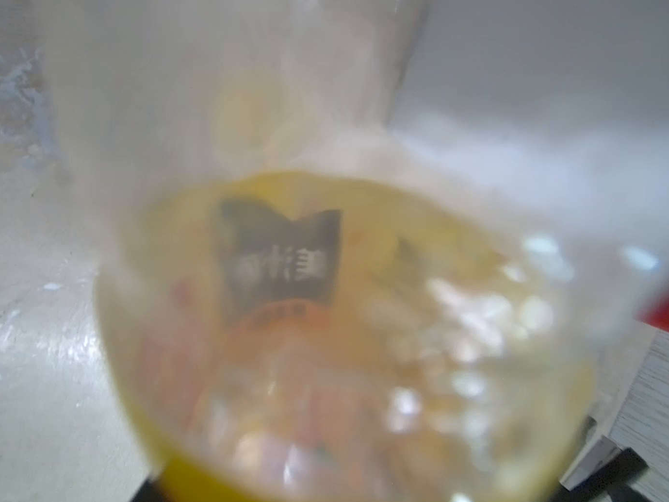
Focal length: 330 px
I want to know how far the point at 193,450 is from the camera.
7.2 cm

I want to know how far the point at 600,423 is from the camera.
60.3 cm

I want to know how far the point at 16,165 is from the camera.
11.5 cm

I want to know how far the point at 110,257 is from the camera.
14.5 cm

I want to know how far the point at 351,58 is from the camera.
18.4 cm

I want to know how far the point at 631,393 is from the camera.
68.8 cm

